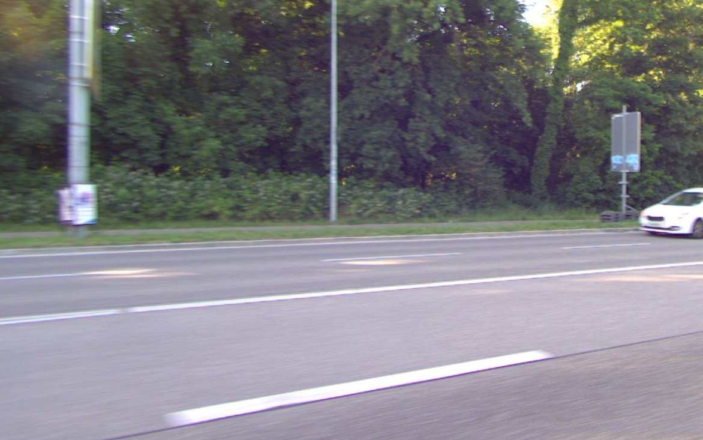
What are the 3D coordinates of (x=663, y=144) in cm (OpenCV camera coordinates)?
(1441, -329, 2546)

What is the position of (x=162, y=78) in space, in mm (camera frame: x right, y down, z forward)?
(-6294, -4634, 20955)

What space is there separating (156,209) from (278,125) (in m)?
5.59

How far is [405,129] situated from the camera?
76.8 feet

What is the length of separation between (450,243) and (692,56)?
20.6 meters

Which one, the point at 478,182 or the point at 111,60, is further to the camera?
the point at 478,182

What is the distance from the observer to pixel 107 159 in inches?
891

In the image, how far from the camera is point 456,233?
646 inches

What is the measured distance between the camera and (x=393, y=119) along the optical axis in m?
22.1

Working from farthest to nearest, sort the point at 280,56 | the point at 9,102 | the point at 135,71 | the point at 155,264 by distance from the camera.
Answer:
the point at 280,56
the point at 135,71
the point at 9,102
the point at 155,264

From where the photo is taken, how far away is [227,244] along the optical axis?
13823 mm

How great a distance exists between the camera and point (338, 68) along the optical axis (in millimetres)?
22197

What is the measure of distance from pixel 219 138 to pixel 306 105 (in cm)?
353

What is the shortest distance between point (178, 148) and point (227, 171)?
232 centimetres

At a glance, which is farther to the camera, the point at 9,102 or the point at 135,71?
the point at 135,71

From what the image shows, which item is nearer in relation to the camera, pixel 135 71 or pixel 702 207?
pixel 702 207

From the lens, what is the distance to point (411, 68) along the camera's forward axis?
882 inches

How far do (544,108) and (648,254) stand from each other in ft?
63.2

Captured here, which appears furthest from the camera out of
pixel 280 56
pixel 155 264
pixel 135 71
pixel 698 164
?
pixel 698 164

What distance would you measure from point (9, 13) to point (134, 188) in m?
5.46

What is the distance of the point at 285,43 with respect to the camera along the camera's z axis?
79.4 ft

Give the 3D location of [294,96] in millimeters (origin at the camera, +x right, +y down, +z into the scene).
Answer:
(-2146, -4596, 23278)

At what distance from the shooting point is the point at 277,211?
2013 cm
